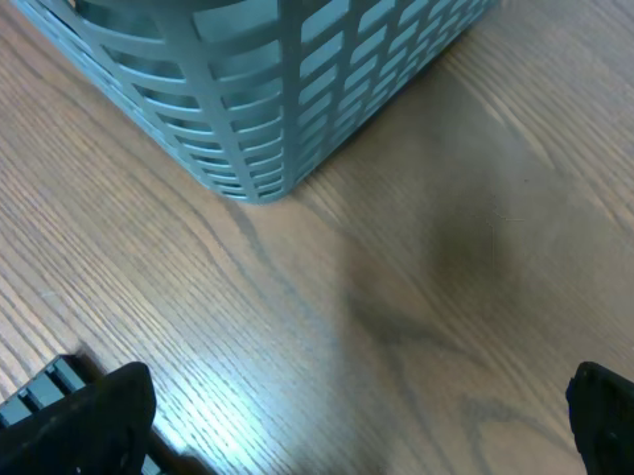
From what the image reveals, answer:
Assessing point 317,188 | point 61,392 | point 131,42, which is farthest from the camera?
point 317,188

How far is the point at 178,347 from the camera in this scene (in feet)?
1.076

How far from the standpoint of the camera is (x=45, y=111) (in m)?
0.380

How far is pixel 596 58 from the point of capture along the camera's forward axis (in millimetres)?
409

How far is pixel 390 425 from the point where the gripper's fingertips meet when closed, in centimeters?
24.7

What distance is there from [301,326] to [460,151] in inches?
8.19

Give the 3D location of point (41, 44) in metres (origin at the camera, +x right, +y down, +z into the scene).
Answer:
(-0.239, -0.169, 0.397)

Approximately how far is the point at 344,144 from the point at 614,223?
9.98 inches

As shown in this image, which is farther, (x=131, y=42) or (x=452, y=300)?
(x=452, y=300)

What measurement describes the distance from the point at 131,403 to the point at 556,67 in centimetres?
46.5

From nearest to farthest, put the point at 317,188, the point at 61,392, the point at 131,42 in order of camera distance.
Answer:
1. the point at 131,42
2. the point at 61,392
3. the point at 317,188

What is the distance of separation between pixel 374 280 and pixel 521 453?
171 millimetres

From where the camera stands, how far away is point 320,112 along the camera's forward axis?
236 mm

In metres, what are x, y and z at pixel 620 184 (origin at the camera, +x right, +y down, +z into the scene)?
(0.282, -0.050, 0.370)

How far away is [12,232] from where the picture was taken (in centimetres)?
35.0

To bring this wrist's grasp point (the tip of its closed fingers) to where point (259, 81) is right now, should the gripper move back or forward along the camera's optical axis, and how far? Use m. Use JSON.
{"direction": "forward", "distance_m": 0.071}

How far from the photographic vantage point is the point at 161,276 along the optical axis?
0.343m

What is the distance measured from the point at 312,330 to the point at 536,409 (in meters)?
0.185

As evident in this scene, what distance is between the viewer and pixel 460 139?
0.380 metres

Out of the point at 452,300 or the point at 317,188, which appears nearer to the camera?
the point at 452,300

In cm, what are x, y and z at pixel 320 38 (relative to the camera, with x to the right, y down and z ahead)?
(0.2, -7.7, 16.7)

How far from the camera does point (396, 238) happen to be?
0.353m

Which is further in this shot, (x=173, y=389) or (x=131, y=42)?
(x=173, y=389)

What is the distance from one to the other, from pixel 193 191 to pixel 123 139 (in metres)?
0.076

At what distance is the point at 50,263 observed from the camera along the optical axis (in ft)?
1.130

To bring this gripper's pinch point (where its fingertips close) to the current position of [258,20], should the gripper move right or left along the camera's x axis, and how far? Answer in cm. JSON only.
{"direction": "left", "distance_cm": 2.8}

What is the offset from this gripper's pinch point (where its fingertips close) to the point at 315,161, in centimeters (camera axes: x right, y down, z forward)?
(-0.9, -9.0, 22.2)
